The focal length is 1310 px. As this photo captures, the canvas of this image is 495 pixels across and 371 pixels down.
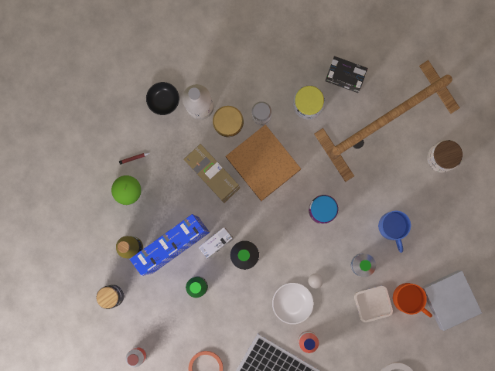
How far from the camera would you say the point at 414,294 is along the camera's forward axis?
3.62 m

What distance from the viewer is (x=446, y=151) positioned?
11.507ft

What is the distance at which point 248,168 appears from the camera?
11.769ft

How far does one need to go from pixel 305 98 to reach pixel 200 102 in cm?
30.3

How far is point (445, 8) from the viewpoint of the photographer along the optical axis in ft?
12.01

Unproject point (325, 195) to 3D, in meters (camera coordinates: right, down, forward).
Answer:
(0.208, 0.028, 3.513)

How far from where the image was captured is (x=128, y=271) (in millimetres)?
3640

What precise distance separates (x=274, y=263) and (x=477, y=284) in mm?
561

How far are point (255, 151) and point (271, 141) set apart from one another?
5.2 cm

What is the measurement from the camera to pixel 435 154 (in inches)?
138.09

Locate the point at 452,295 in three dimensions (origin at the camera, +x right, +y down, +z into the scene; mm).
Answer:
(553, 297, 3539)

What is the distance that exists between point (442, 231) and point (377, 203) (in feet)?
0.64

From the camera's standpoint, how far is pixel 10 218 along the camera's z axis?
11.982 ft

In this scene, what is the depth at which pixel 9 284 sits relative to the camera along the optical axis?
11.953ft
